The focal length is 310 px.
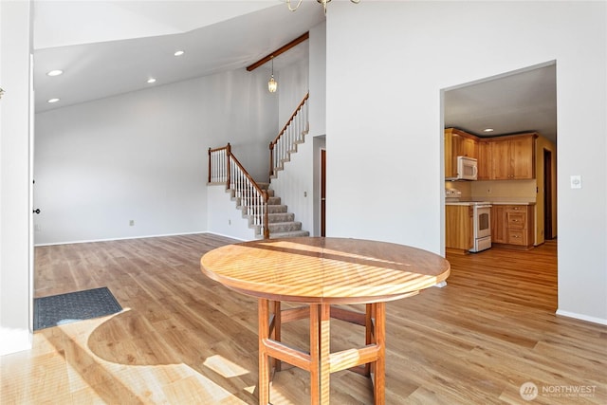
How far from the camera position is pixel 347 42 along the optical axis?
4.16 m

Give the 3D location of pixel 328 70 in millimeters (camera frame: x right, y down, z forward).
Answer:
(355, -1862, 4430)

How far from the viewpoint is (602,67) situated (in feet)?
7.64

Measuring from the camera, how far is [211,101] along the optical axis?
7836 millimetres

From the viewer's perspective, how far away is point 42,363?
1.80 meters

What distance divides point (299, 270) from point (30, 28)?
2472 millimetres

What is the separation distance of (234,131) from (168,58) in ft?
11.1

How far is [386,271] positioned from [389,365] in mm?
911

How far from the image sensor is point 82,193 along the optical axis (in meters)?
6.17

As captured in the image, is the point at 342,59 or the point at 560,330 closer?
the point at 560,330

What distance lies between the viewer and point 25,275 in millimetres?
1973

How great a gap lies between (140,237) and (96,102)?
2867 millimetres

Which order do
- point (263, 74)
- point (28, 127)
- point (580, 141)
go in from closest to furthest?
point (28, 127)
point (580, 141)
point (263, 74)

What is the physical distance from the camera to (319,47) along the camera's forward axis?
229 inches

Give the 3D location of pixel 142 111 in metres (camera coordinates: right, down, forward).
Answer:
(-3.49, -1.98, 6.82)

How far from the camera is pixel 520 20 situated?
2.72 metres

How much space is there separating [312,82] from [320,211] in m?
2.51

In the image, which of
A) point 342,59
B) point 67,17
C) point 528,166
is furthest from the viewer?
point 528,166

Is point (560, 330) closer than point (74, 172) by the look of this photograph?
Yes

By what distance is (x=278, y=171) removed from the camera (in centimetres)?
716

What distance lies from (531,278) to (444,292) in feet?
4.49

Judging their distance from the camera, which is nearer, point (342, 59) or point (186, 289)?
point (186, 289)

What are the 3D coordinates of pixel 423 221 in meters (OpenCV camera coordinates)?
(1.29, 0.20, 3.38)
